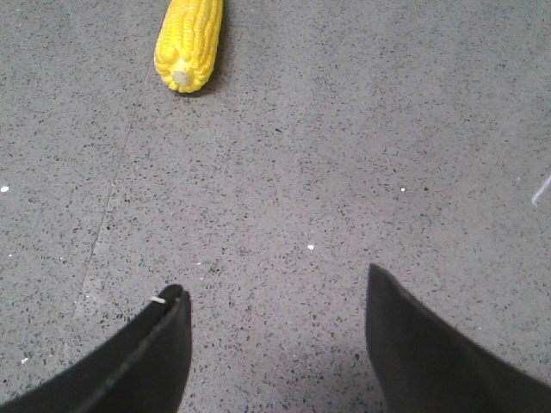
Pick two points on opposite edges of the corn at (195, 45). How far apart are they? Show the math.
Real span: about 4.9 cm
Endpoints: (158, 38), (216, 49)
Apparent span = sqrt((216 - 158)^2 + (49 - 38)^2) = 59 px
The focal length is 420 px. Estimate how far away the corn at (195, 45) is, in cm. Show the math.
Depth = focal length * real span / apparent span = 420 * 4.9 / 59 = 34.9 cm
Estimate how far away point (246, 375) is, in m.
0.245
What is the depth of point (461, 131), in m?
0.355
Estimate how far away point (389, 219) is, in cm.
30.6
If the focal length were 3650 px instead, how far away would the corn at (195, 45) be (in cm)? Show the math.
Depth = focal length * real span / apparent span = 3650 * 4.9 / 59 = 303.1 cm
